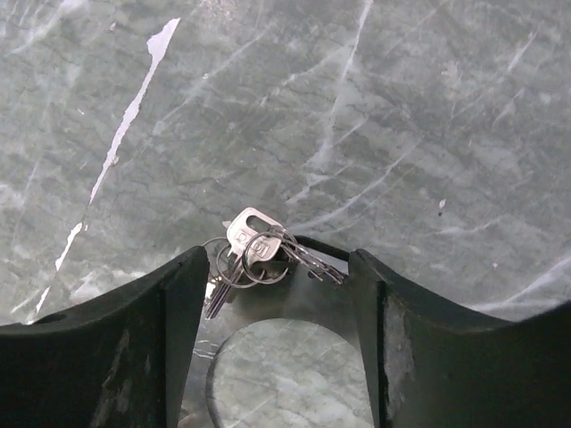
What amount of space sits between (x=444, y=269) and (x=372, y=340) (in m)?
0.062

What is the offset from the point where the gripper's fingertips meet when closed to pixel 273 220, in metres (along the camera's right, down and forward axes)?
(-0.006, -0.013, 0.014)

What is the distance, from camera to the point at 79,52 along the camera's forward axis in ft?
0.564

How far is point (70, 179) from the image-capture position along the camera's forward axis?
180mm

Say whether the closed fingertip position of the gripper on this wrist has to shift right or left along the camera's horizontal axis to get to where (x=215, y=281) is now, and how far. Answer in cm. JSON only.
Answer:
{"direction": "left", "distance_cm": 3.4}

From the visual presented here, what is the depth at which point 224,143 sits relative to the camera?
0.539 ft

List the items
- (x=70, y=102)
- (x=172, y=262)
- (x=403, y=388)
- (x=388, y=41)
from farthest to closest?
(x=70, y=102) → (x=388, y=41) → (x=172, y=262) → (x=403, y=388)

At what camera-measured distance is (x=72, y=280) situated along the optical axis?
0.185 meters

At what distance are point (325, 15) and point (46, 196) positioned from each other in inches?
6.54

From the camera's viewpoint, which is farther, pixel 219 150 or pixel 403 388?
pixel 219 150

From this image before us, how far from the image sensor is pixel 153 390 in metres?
0.092

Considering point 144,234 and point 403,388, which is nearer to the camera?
point 403,388

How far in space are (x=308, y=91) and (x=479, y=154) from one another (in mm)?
78

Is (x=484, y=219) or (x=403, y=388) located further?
(x=484, y=219)

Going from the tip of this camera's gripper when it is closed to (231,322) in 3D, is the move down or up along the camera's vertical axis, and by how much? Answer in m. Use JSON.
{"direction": "down", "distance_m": 0.038}

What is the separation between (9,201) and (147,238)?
83 millimetres

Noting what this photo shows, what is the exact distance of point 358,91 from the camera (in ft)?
0.499

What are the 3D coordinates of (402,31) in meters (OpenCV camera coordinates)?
(0.047, -0.076, 0.147)

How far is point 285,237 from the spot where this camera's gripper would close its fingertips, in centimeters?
1.4

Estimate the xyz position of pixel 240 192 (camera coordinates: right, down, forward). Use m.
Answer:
(-0.024, -0.009, 0.165)

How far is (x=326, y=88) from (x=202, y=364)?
147mm

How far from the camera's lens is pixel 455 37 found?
0.144 meters

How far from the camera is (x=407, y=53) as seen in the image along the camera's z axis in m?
0.147

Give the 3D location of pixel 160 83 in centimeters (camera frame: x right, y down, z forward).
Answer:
(-6.3, -6.1, 16.7)

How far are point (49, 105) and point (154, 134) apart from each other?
6.0 cm

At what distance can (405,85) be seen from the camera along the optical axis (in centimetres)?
14.9

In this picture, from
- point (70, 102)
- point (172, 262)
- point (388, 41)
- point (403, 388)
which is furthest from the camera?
point (70, 102)
